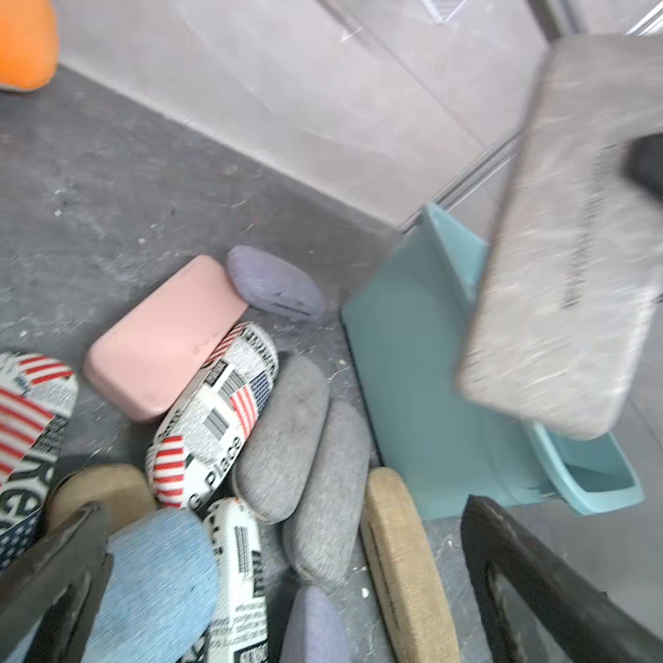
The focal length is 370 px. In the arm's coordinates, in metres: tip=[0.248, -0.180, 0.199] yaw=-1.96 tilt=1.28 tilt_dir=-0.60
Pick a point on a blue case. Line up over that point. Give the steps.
Blue case: at (156, 580)
Going straight down, the gripper lands at: (131, 593)
Error right in the picture ≈ 0.011 m
Error up in the picture ≈ 0.005 m
Picture right, in the arm's axes = (cos(yaw), sin(yaw)) = (cos(-1.96), sin(-1.96)) = (-0.379, -0.925)
Picture up, in the arm's axes = (-sin(yaw), cos(yaw)) = (0.925, -0.379)
Move = error right × picture right + error up × picture up = 0.011 × (-0.379, -0.925) + 0.005 × (0.925, -0.379) = (0.000, -0.012) m
New position = tip + move = (0.248, -0.180) + (0.000, -0.012) = (0.248, -0.192) m
Distance to move = √(0.000² + (-0.012)²) = 0.012 m
Lined up to begin with (within 0.02 m)? 0.012 < 0.02, so yes
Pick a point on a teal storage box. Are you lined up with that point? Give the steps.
Teal storage box: at (419, 366)
Going straight down, the gripper lands at: (131, 593)
Error right in the picture ≈ 0.239 m
Error up in the picture ≈ 0.203 m
Picture right, in the arm's axes = (cos(yaw), sin(yaw)) = (cos(-1.96), sin(-1.96)) = (-0.379, -0.925)
Picture up, in the arm's axes = (-sin(yaw), cos(yaw)) = (0.925, -0.379)
Move = error right × picture right + error up × picture up = 0.239 × (-0.379, -0.925) + 0.203 × (0.925, -0.379) = (0.097, -0.298) m
New position = tip + move = (0.248, -0.180) + (0.097, -0.298) = (0.345, -0.478) m
Distance to move = √(0.097² + (-0.298)²) = 0.313 m
Lined up (within 0.02 m)? 0.313 ≥ 0.02, so no
